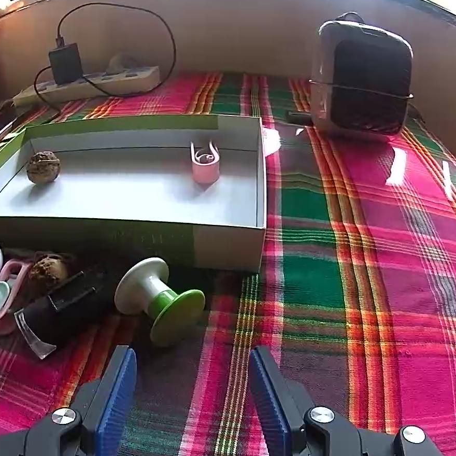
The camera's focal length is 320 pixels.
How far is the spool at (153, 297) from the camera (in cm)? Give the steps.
Actual size ≈ 4.1 cm
Edges: (124, 274), (190, 328)
Size in the image = √((190 − 124)² + (328 − 274)²) = 85 px
Depth = focal length × actual size ÷ size in the image = 320 × 4.1 ÷ 85 = 15.4 cm
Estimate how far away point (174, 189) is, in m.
0.24
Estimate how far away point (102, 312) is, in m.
0.16
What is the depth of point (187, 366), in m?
0.15
